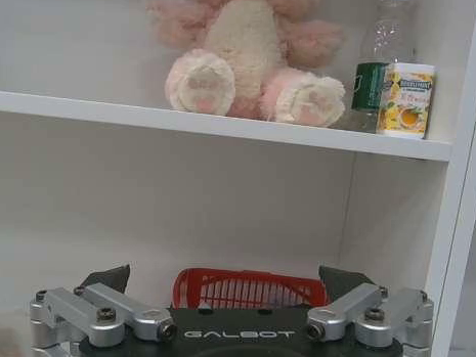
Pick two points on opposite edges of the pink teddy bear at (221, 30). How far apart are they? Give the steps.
Actual span ≈ 22.6 cm
Edge pixels: (157, 30), (340, 30)
Span in the image = 340 − 157 = 183 px
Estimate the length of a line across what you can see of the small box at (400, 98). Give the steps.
Actual span ≈ 4.9 cm
Edge pixels: (381, 96), (429, 103)
Span in the image = √((429 − 381)² + (103 − 96)²) = 49 px
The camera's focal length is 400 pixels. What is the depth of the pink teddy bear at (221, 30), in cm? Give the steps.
Distance = focal length × actual span ÷ span in the image = 400 × 22.6 ÷ 183 = 49.4 cm
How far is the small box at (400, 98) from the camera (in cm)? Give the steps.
Distance = focal length × actual span ÷ span in the image = 400 × 4.9 ÷ 49 = 40.0 cm
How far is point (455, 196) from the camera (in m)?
0.388
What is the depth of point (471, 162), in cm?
38.4
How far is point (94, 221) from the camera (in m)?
0.630
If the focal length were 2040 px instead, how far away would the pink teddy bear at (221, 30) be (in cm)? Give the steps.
Distance = focal length × actual span ÷ span in the image = 2040 × 22.6 ÷ 183 = 251.9 cm
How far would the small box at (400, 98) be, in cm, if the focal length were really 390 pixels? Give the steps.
Distance = focal length × actual span ÷ span in the image = 390 × 4.9 ÷ 49 = 39.0 cm
